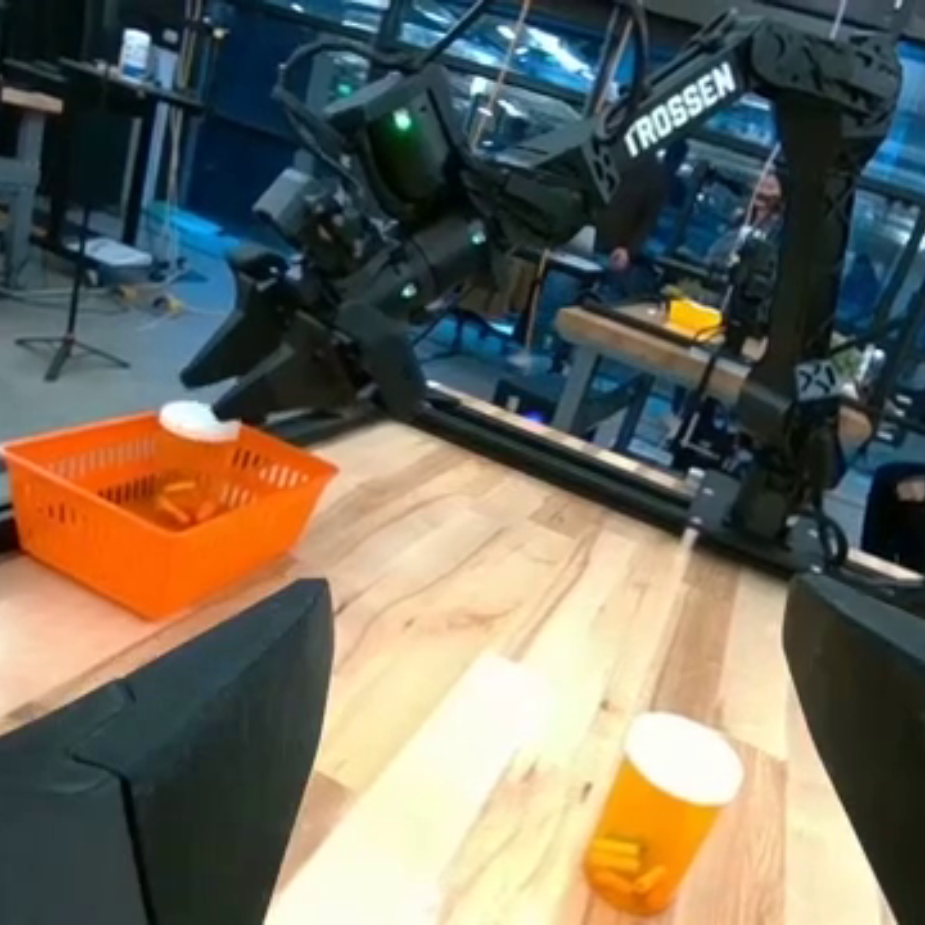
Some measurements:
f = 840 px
(1) Is the basket @ (173, 563) over 2 inches across?
a: Yes
b: No
Solution: a: Yes
(2) In the image, does the white cap @ (191, 422) appear up or down from the basket @ (173, 563)?
a: down
b: up
Solution: b: up
